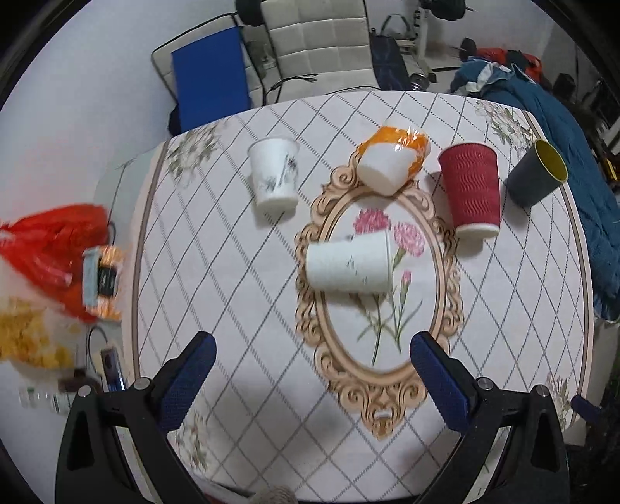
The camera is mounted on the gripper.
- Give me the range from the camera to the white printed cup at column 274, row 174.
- about 271 mm
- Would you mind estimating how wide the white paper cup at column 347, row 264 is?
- about 56 mm
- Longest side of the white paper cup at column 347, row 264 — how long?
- about 88 mm
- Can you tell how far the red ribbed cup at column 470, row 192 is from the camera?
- about 219 mm
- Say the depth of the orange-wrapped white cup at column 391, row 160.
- about 243 mm
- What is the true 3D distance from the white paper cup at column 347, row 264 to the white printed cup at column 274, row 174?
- about 141 mm
